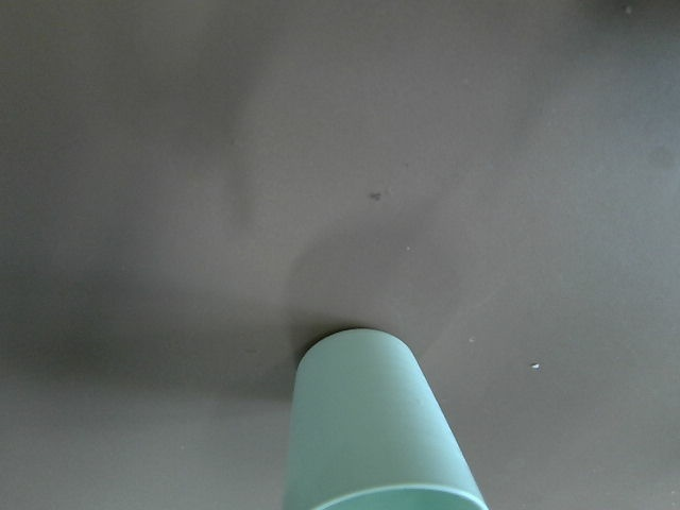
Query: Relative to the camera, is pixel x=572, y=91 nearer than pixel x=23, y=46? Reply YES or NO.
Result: NO
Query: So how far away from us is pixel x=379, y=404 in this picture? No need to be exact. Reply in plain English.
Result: Looking through the camera, pixel x=379, y=404 is about 17cm away.
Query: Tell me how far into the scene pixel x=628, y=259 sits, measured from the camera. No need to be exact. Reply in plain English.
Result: The z-distance from the camera to pixel x=628, y=259 is 22cm.
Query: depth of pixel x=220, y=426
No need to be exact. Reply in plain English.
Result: Looking through the camera, pixel x=220, y=426 is about 25cm away.
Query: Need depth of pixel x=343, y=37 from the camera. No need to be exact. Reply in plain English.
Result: Pixel x=343, y=37 lies at roughly 15cm from the camera.
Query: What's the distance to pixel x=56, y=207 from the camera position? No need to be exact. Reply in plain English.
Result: The z-distance from the camera to pixel x=56, y=207 is 18cm.
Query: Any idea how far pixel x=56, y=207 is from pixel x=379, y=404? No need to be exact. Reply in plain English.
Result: From pixel x=56, y=207 to pixel x=379, y=404 it is 14cm.
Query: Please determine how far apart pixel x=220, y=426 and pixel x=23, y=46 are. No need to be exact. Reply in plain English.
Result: The distance of pixel x=220, y=426 from pixel x=23, y=46 is about 19cm.
